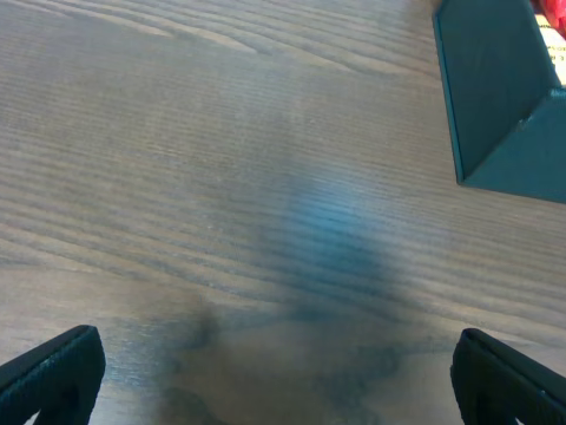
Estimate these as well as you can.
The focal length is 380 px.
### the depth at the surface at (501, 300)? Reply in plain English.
It's 20.7 cm away.

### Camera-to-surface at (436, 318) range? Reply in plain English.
Estimated at 19.7 cm.

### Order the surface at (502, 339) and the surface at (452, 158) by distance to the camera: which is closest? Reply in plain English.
The surface at (502, 339) is closer.

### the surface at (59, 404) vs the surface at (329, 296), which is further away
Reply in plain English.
The surface at (329, 296) is the farther one.

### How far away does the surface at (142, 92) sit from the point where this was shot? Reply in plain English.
It's about 24.0 cm away.

